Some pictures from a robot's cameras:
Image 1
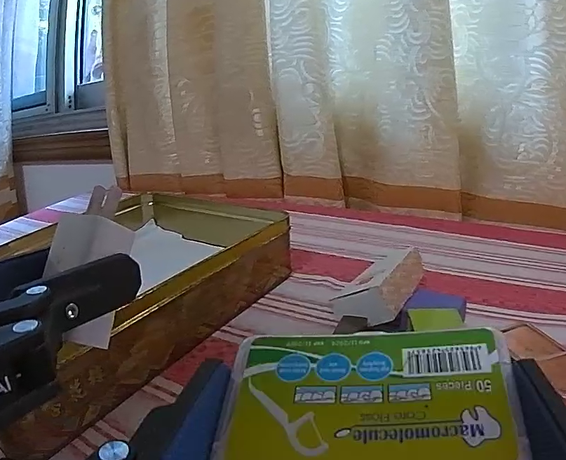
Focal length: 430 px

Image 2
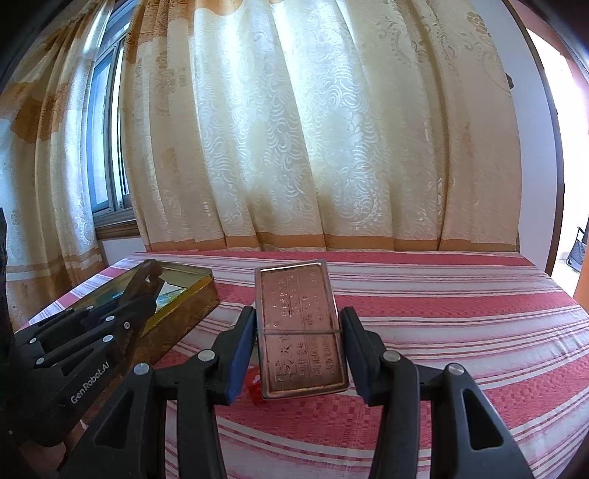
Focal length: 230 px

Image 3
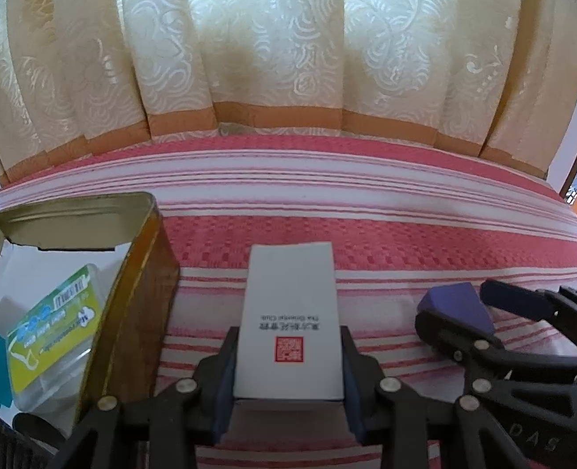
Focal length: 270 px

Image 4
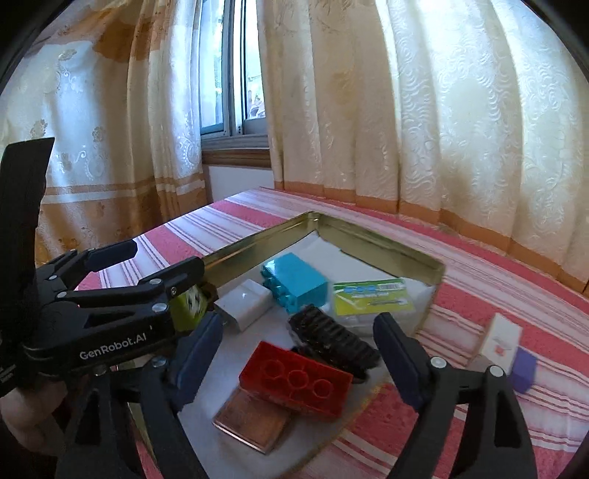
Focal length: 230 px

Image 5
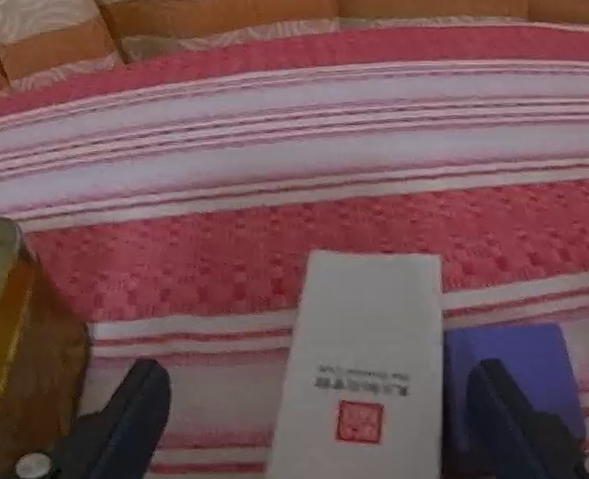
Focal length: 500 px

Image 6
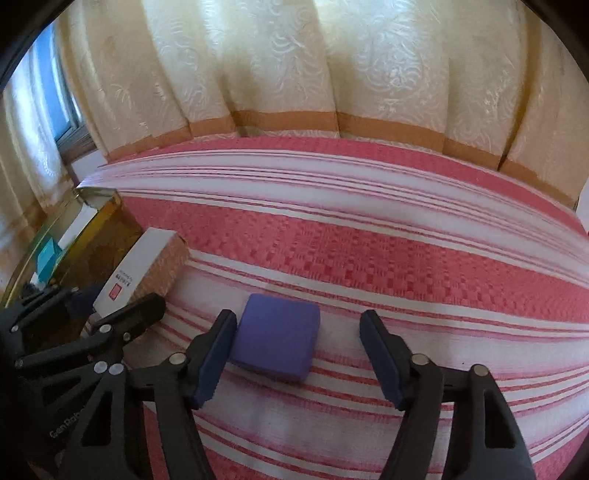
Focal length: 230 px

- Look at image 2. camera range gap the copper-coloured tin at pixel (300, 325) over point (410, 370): 4.4 cm.
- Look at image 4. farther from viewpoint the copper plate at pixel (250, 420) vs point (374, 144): Point (374, 144).
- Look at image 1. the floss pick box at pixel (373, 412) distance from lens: 9.6 cm.
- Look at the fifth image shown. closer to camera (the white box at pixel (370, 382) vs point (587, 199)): The white box at pixel (370, 382).
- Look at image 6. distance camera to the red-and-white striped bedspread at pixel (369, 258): 15.1 cm.
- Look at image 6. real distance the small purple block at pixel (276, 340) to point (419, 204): 16.9 cm.
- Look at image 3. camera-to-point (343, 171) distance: 26.5 cm.
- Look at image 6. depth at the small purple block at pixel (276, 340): 10.2 cm.
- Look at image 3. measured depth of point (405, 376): 11.6 cm.
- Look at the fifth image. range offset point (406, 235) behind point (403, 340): 6.1 cm.
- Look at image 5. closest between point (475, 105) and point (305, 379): Point (305, 379).
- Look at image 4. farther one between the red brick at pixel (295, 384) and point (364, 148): Point (364, 148).
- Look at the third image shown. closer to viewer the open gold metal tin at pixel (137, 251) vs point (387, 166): The open gold metal tin at pixel (137, 251).
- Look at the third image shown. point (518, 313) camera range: 12.3 cm.
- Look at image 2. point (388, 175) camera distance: 41.2 cm.
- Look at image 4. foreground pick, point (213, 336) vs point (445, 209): Point (213, 336).
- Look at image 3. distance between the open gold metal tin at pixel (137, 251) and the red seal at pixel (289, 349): 7.4 cm.
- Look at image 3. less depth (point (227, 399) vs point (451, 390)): Point (227, 399).
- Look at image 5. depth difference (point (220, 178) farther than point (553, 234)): 3.9 cm.
